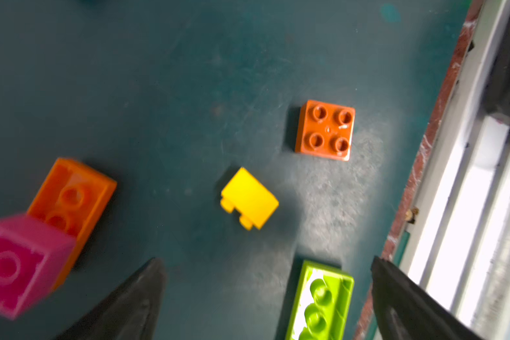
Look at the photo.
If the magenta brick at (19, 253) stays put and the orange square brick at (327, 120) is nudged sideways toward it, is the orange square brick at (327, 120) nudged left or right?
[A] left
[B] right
A
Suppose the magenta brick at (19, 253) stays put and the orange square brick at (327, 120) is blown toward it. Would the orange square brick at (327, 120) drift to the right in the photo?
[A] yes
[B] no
B
